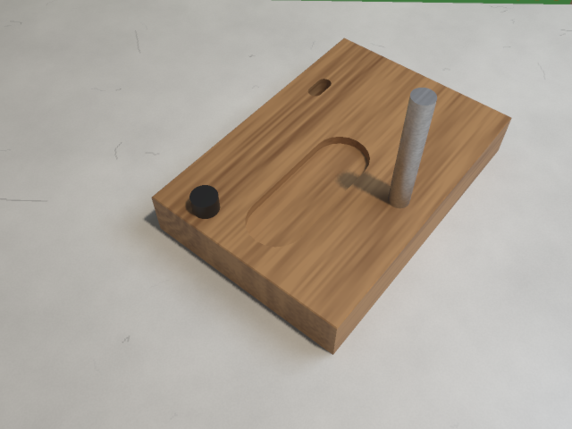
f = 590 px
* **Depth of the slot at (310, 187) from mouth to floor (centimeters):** 0.5
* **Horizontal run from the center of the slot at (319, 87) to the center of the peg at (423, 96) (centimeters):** 8.9
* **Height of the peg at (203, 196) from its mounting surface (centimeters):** 0.9
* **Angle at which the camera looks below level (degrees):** 53
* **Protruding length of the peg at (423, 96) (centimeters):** 6.6
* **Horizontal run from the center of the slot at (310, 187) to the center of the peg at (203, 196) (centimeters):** 5.2
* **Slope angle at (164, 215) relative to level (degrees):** 90
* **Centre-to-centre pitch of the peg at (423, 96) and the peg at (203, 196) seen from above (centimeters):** 9.3
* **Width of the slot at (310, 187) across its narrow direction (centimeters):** 3.0
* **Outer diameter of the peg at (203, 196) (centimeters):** 1.4
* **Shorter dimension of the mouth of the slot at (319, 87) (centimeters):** 0.8
